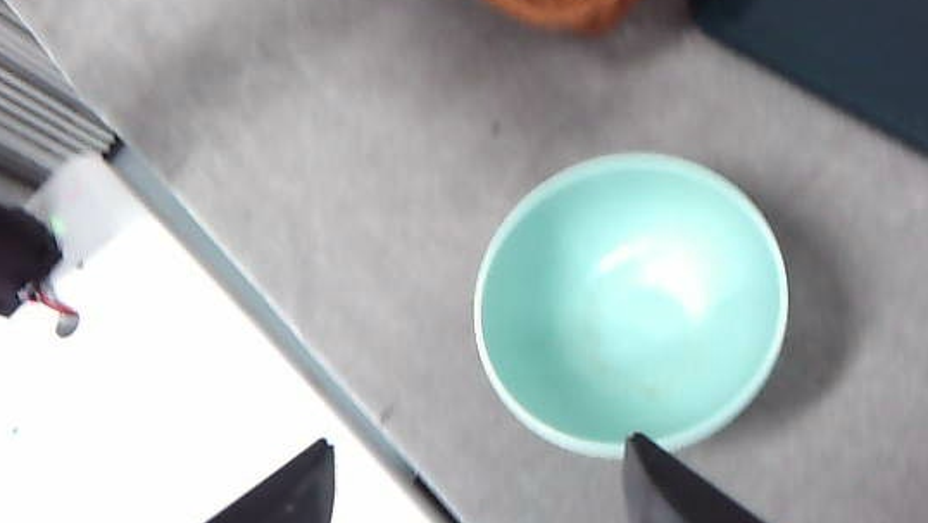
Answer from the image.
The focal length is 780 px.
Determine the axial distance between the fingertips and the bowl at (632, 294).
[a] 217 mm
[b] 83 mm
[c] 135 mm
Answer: a
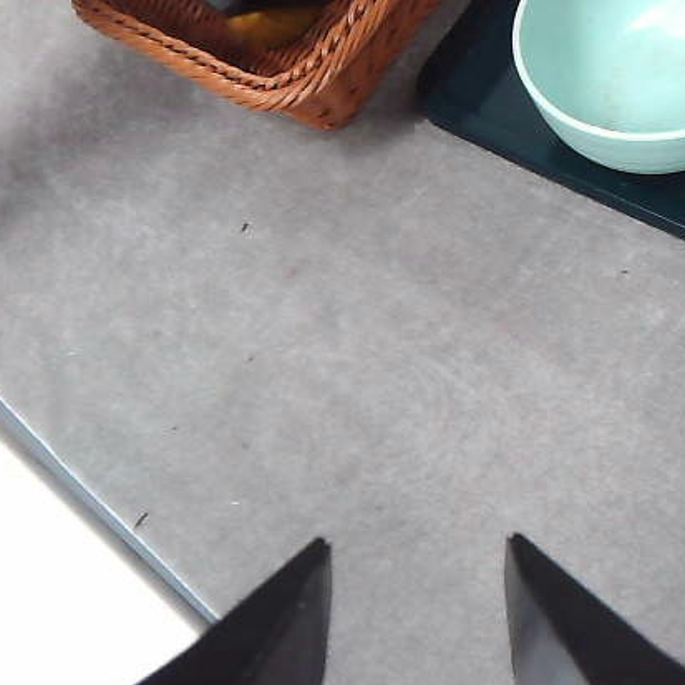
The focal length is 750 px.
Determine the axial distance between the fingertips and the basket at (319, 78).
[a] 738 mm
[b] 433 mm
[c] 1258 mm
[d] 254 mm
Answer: d
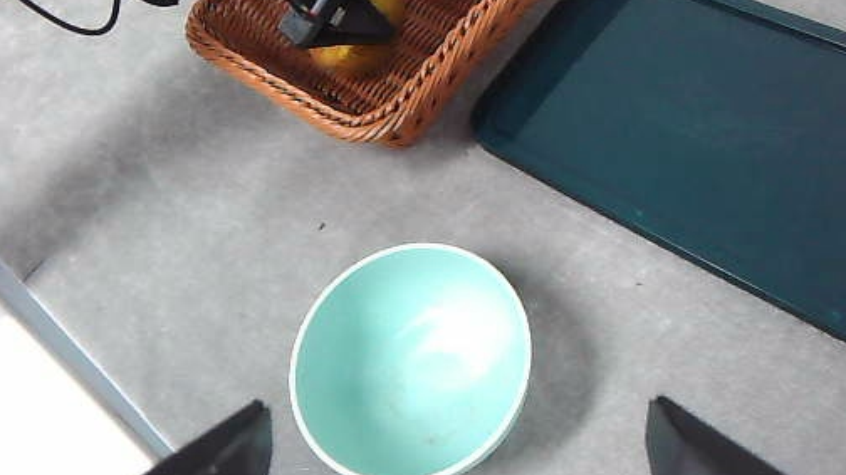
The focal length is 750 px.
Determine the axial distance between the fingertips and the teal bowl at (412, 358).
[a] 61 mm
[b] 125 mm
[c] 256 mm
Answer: c
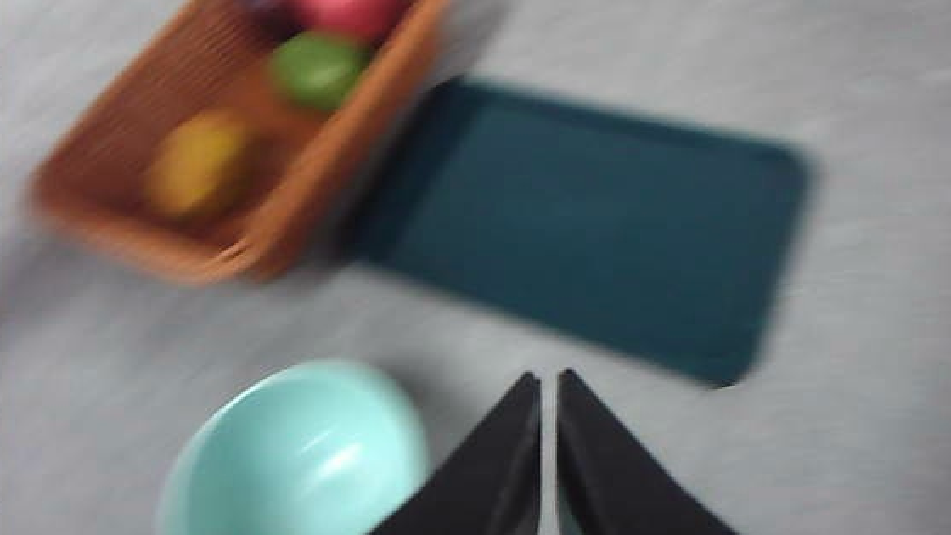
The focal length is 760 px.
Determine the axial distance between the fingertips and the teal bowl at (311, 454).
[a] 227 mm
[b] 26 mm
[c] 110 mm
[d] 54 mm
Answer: a
